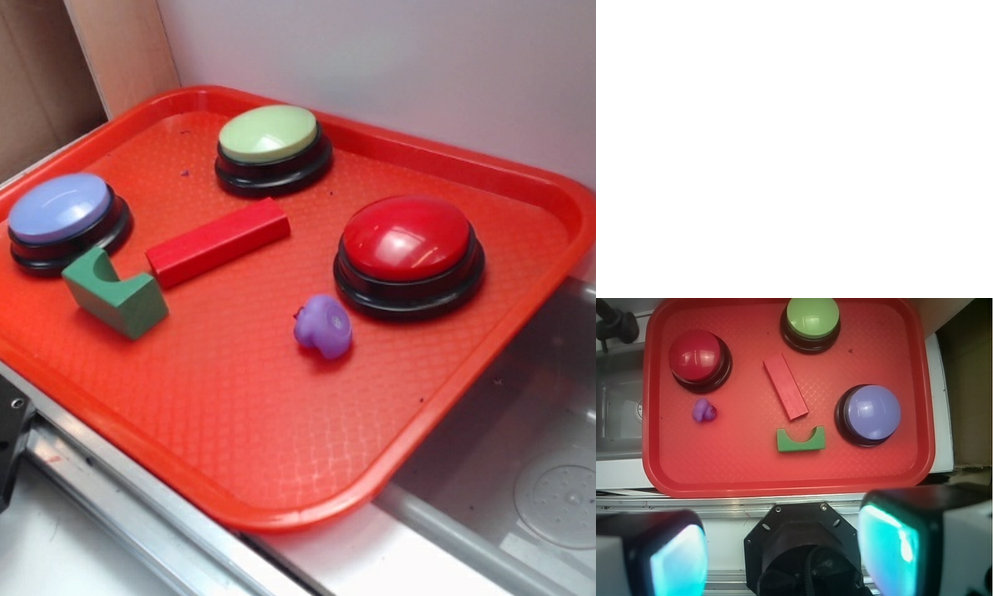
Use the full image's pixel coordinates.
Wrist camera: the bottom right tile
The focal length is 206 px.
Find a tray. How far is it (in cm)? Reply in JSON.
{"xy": [659, 472], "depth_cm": 27.5}
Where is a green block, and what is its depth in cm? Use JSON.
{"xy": [801, 446], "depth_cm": 25.9}
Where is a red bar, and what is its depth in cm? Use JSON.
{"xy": [785, 385], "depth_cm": 27.7}
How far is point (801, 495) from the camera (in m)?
0.28
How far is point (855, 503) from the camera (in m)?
0.28
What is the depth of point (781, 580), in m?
0.19
